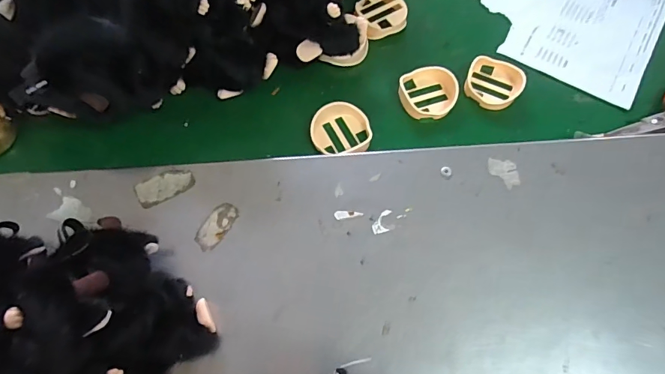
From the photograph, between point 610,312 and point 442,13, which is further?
point 442,13

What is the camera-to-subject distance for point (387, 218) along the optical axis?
353 mm

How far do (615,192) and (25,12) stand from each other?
0.509 metres

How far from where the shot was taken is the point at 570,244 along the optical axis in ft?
1.120

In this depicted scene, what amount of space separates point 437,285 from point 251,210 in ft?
0.537

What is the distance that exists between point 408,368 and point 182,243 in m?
0.203

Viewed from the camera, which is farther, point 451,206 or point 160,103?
point 160,103

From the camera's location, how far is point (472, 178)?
0.366 meters

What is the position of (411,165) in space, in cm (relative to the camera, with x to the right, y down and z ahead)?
(7.0, -1.9, 37.3)

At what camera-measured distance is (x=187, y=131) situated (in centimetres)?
43.1

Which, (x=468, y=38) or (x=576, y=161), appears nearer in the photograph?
(x=576, y=161)

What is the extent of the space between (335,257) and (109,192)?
0.206 meters

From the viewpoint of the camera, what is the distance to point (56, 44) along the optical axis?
32.7cm

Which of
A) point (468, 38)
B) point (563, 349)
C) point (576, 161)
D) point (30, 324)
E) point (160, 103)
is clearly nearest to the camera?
point (30, 324)

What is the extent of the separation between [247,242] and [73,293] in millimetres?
124

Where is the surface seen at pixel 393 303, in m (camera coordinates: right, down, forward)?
(0.047, 0.090, 0.324)

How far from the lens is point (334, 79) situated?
1.453 feet

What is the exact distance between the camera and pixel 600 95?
0.433 m

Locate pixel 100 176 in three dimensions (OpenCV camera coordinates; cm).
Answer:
(-20.7, -0.9, 37.4)

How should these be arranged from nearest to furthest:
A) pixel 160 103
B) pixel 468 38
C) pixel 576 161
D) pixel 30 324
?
pixel 30 324, pixel 576 161, pixel 160 103, pixel 468 38

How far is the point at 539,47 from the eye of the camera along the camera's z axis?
1.506ft

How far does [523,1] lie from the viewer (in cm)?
48.6

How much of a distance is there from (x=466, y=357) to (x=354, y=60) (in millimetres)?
299
